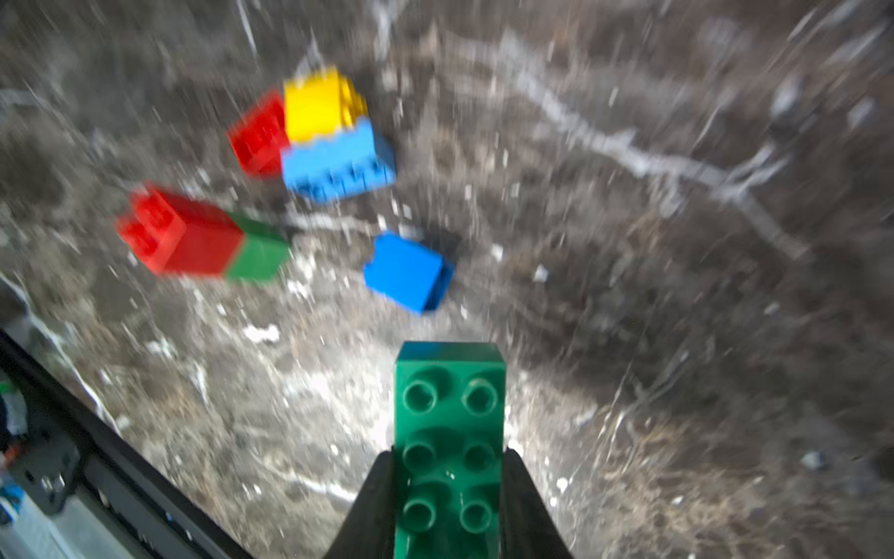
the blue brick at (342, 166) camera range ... 18.6 centimetres
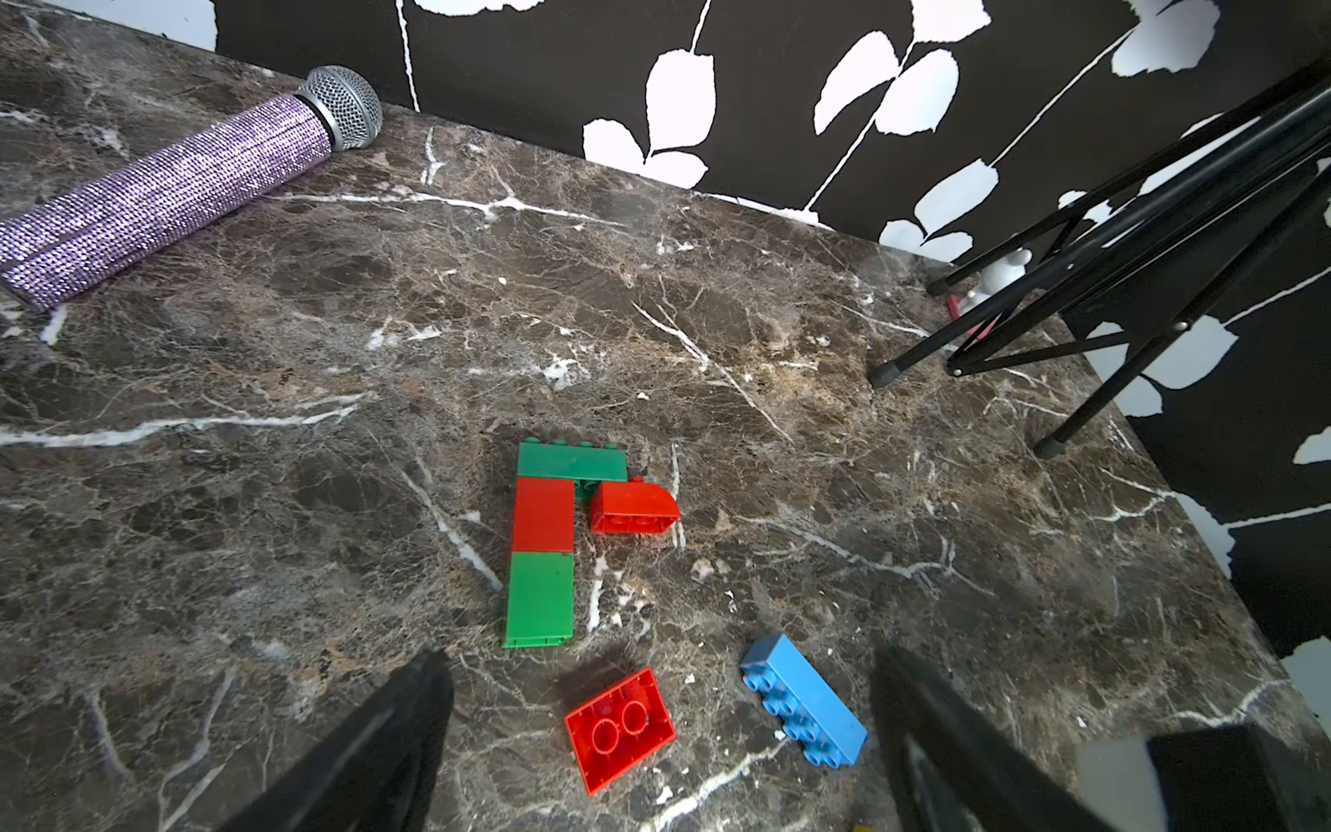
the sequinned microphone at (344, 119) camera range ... 33.8 centimetres
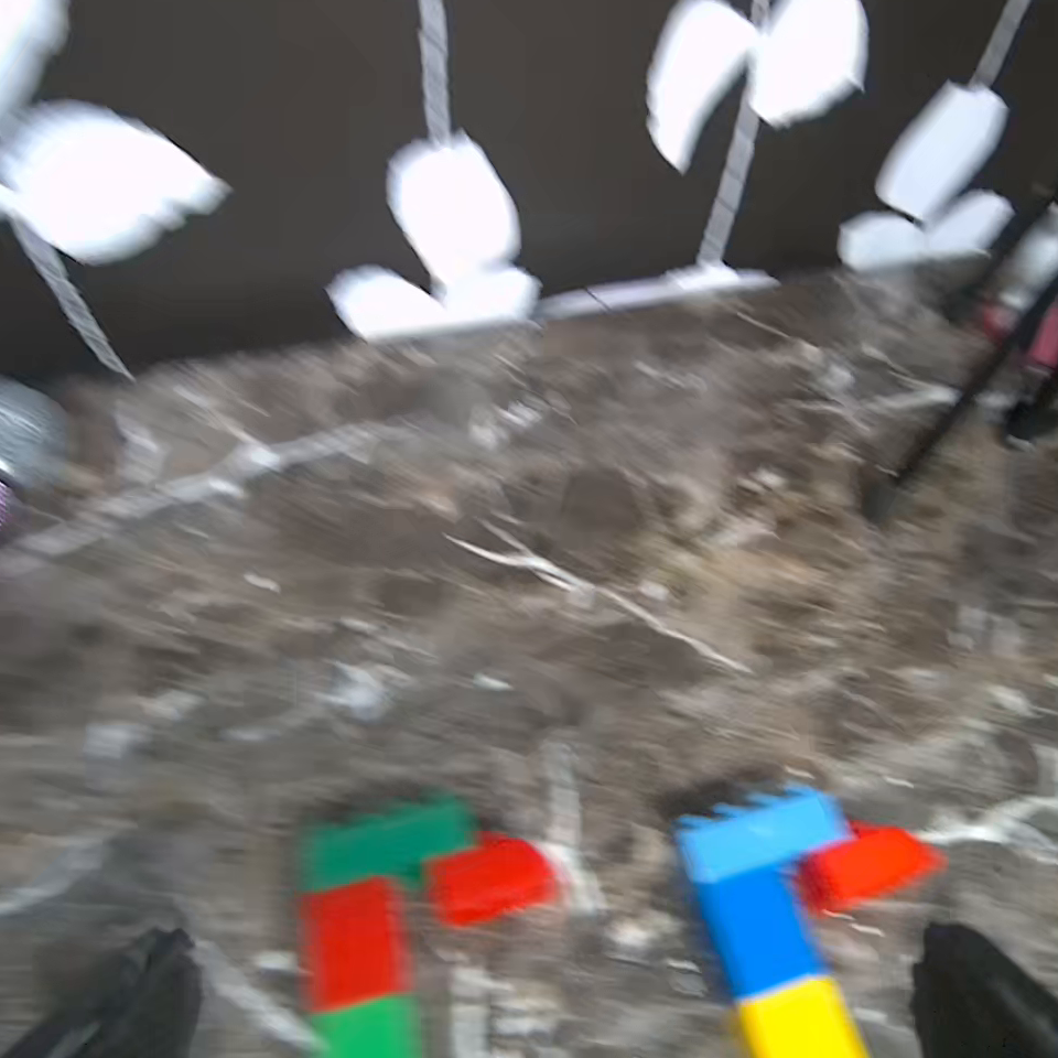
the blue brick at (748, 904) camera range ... 28.8 centimetres
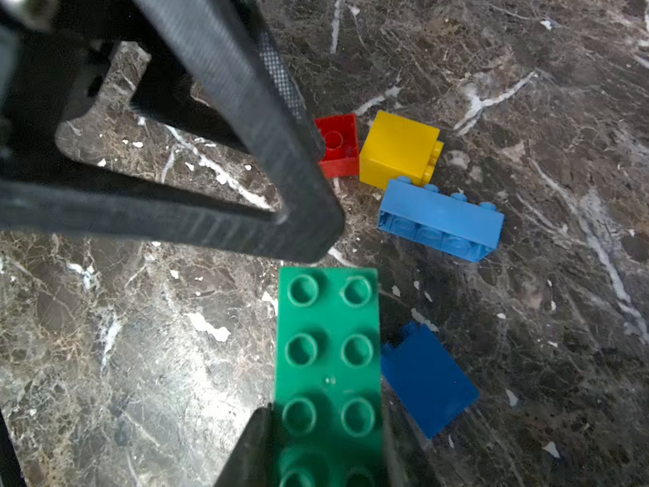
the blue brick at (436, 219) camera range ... 17.5 centimetres
